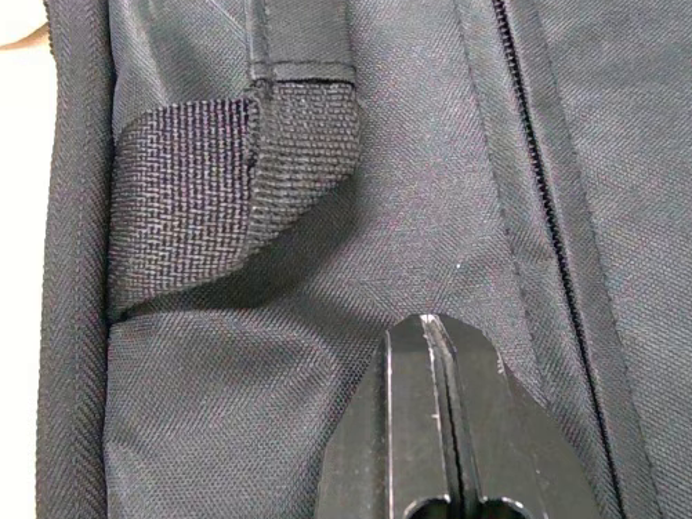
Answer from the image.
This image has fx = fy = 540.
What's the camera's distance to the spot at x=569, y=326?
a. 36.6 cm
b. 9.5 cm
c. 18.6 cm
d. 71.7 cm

b

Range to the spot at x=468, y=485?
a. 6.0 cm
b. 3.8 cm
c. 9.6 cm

a

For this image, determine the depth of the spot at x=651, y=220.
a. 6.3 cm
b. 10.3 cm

b

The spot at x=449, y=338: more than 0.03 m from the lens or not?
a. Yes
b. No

a

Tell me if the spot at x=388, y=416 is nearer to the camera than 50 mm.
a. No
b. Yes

a

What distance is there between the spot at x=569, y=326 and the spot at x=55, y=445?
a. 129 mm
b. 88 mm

b

